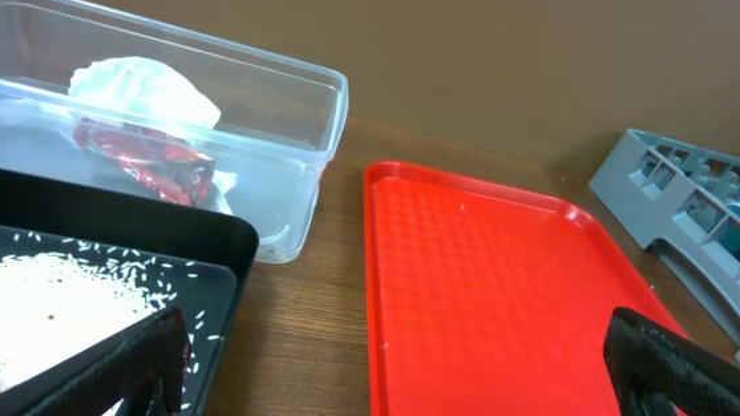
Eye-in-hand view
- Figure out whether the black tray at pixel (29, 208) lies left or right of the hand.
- left
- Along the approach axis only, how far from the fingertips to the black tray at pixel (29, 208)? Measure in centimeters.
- about 17.4 cm
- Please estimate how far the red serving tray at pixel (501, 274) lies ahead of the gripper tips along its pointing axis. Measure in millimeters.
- about 256 mm
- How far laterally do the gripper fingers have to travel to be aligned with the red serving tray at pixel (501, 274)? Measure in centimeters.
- right: 9.6 cm
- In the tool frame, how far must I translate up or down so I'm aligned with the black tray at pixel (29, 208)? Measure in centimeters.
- down: 7.1 cm
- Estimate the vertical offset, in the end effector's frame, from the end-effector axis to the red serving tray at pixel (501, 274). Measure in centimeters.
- down: 19.0 cm
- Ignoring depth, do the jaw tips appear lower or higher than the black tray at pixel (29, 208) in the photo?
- lower
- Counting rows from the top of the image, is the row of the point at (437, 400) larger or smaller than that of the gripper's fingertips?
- larger
